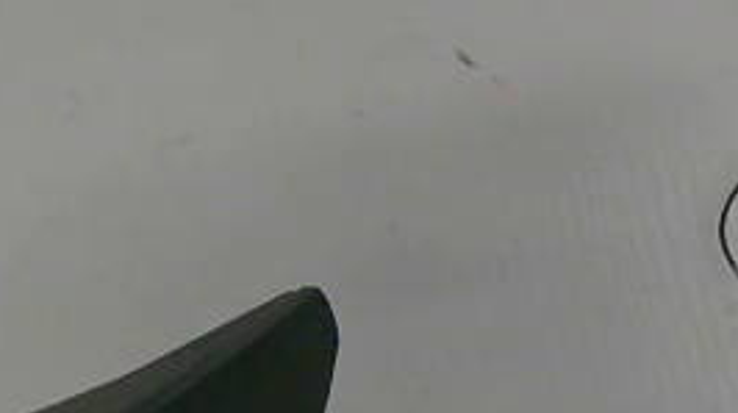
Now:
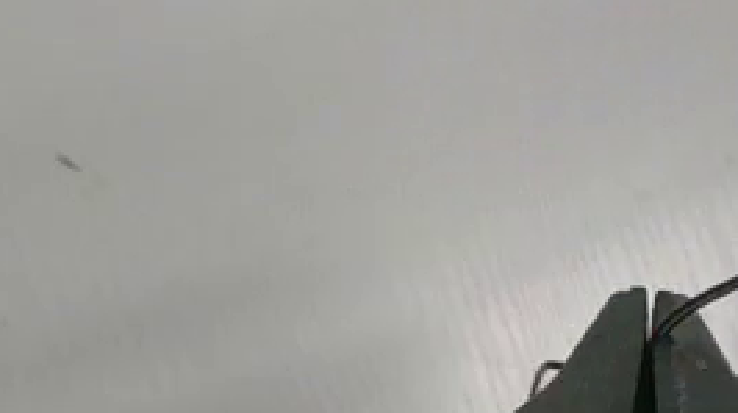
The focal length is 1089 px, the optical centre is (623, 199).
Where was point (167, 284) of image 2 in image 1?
[545, 228]
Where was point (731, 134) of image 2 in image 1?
out of view
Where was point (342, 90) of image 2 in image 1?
out of view
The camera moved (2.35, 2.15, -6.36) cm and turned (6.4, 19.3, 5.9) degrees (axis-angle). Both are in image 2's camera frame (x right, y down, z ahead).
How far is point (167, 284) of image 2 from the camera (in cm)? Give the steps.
Same point in image 1: (545, 228)
Lens distortion: small
With the camera's turn undone = (545, 228) rotated by (-6.4, -19.3, -5.9) degrees = (160, 388)
Shift in y = 388 - 284 = 104 px
Pixels from centre = 388 - 199 = 189 px
Depth = (focal length * move down - pixels from centre * move ahead) / shift = (1089 * 2.15 - 189 * (-6.36)) / 104 = (2341.35 - (-1202.04)) / 104 = 3543.39 / 104 = 34.1 cm
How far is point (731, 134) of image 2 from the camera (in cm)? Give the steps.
Same point in image 1: out of view, so can't triangulate
Estimated depth ~ 38.6 cm
